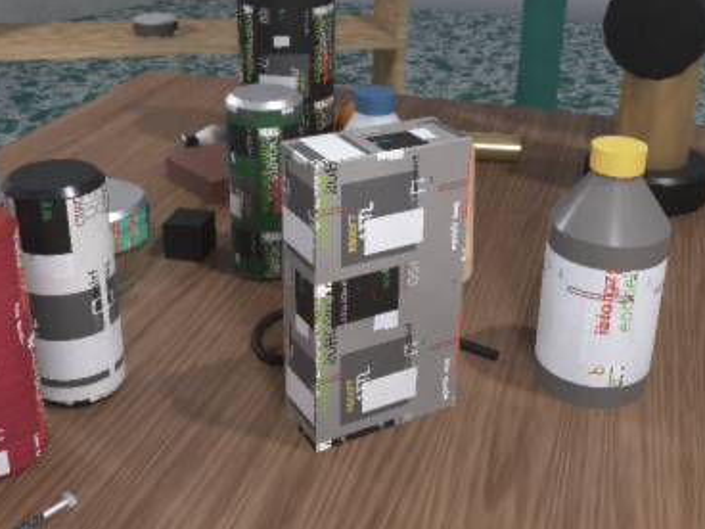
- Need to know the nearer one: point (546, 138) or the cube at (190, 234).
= cube at (190, 234)
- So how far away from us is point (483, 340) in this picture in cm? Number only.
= 61
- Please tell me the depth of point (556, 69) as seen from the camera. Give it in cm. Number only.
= 202
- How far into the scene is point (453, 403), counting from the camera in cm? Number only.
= 55
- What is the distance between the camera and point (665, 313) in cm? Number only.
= 65
